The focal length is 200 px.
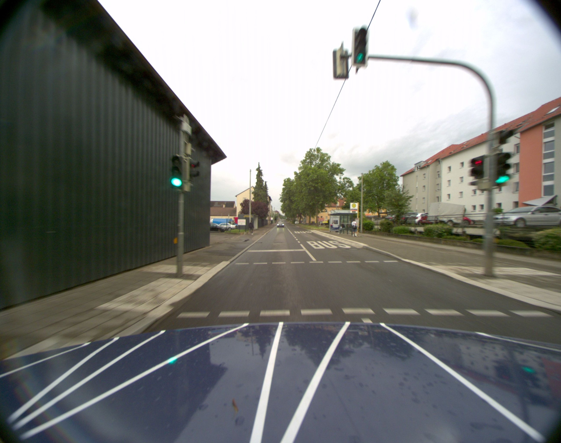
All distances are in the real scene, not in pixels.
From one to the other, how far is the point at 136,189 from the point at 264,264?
4909 mm

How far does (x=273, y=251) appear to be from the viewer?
1137cm

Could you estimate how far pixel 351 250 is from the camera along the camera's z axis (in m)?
10.8

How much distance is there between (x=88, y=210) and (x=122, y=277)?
2.08m

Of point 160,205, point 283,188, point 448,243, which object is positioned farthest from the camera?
point 283,188

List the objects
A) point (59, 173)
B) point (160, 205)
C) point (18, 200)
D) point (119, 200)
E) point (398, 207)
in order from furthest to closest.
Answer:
point (398, 207)
point (160, 205)
point (119, 200)
point (59, 173)
point (18, 200)

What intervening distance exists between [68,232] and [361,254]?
32.8ft

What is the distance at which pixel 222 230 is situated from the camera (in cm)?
3033

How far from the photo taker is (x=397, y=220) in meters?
21.7

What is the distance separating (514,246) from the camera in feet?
32.8

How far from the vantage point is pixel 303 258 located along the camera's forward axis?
880 cm

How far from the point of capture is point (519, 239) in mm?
10769

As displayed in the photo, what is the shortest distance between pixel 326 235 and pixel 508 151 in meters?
31.3

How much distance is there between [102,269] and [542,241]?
54.4ft

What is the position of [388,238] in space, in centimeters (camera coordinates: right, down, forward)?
(1103, 149, 2033)

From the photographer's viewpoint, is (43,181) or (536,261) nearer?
(43,181)

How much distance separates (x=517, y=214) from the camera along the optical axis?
10917 millimetres

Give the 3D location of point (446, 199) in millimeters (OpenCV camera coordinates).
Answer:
(32590, -4784, 38950)

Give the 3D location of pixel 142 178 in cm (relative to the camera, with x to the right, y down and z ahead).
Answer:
(-424, -138, 601)

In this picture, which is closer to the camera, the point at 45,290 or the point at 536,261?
the point at 45,290

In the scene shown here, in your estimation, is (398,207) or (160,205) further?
(398,207)

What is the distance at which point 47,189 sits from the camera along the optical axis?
11.8ft

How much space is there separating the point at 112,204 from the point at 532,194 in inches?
1586
